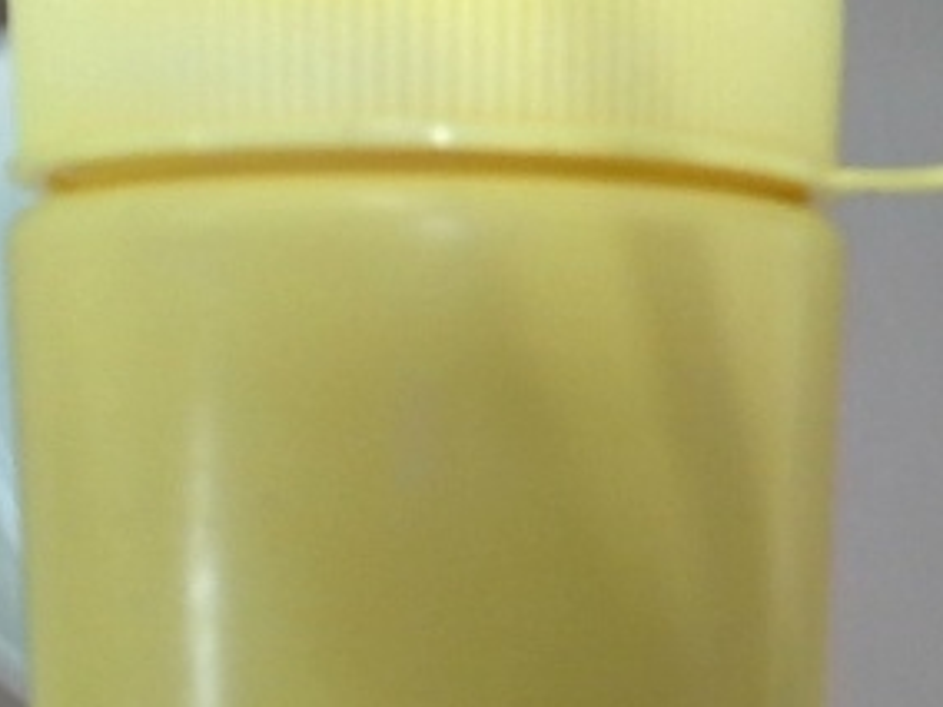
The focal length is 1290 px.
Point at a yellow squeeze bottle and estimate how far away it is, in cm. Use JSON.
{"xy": [426, 270], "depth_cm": 7.1}
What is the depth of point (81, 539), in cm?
7.9
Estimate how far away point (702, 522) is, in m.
0.08
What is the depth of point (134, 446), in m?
0.07
